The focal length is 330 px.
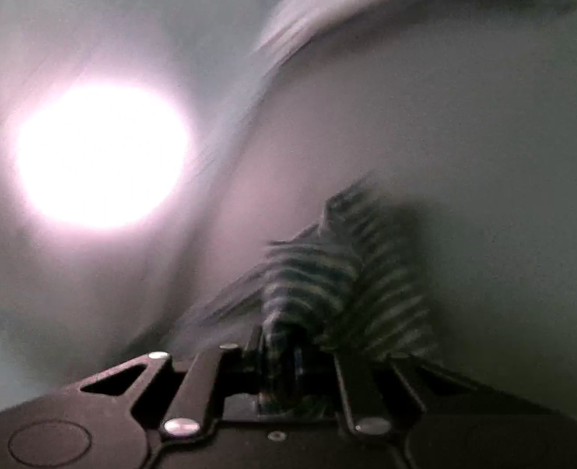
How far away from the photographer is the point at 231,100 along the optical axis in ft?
1.75

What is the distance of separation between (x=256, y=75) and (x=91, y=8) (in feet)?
1.12

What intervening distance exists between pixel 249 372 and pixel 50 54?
0.60 meters

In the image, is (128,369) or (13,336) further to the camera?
(13,336)

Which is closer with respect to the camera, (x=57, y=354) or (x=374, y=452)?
(x=374, y=452)

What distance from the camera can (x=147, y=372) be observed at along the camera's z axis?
2.97 inches

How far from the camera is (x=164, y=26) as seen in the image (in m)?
0.46

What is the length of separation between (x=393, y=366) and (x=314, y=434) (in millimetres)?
39

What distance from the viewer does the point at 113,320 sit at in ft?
1.77

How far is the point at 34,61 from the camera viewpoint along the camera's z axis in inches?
14.55

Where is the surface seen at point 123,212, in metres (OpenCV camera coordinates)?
(-0.279, -0.040, 0.502)

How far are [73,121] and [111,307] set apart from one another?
343mm

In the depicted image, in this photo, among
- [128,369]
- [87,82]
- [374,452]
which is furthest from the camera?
[87,82]

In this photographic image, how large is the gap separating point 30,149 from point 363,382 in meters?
0.59

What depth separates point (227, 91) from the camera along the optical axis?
0.53 m

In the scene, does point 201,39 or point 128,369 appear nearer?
point 128,369

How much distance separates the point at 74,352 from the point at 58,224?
25.8cm

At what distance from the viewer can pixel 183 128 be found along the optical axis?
51.1cm

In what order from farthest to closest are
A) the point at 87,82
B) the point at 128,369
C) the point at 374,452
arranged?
the point at 87,82, the point at 128,369, the point at 374,452

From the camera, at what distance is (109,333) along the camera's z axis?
540 mm

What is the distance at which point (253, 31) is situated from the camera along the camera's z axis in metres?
0.51

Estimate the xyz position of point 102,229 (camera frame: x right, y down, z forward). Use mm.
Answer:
(-317, -11, 492)

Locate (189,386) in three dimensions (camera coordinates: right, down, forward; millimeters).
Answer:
(-24, 37, 70)
